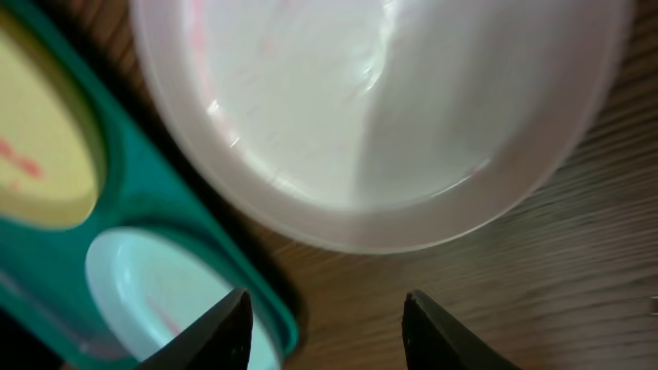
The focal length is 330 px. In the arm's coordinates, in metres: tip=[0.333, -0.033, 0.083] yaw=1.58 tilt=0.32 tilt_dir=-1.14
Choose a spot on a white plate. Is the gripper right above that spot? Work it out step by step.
White plate: at (375, 117)
Spot straight below the gripper: (377, 165)
Offset right in the image: about -0.004 m
Offset up in the image: about 0.024 m
Image right, in the arm's axes = (cos(yaw), sin(yaw)) = (cos(1.58), sin(1.58)) = (-0.009, 1.000)
Image up, in the arm's axes = (-sin(yaw), cos(yaw)) = (-1.000, -0.009)
Move = offset right * image right + offset up * image up = -0.004 * (-0.009, 1.000) + 0.024 * (-1.000, -0.009) = (-0.024, -0.004) m
Goal = tip + move = (0.333, -0.033) + (-0.024, -0.004) = (0.309, -0.037) m
Distance to move = sqrt((-0.024)^2 + (-0.004)^2) = 0.024 m
Lined up (within 0.02 m)? 0.024 >= 0.02, so no
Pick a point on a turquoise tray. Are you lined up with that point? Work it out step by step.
Turquoise tray: at (147, 200)
Spot straight below the gripper: (377, 165)
Offset right in the image: about -0.160 m
Offset up in the image: about -0.056 m
Image right, in the arm's axes = (cos(yaw), sin(yaw)) = (cos(1.58), sin(1.58)) = (-0.009, 1.000)
Image up, in the arm's axes = (-sin(yaw), cos(yaw)) = (-1.000, -0.009)
Move = offset right * image right + offset up * image up = -0.160 * (-0.009, 1.000) + (-0.056) * (-1.000, -0.009) = (0.057, -0.159) m
Goal = tip + move = (0.333, -0.033) + (0.057, -0.159) = (0.390, -0.192) m
Distance to move = sqrt(0.057^2 + (-0.159)^2) = 0.169 m
Lined up (within 0.02 m)? 0.169 >= 0.02, so no
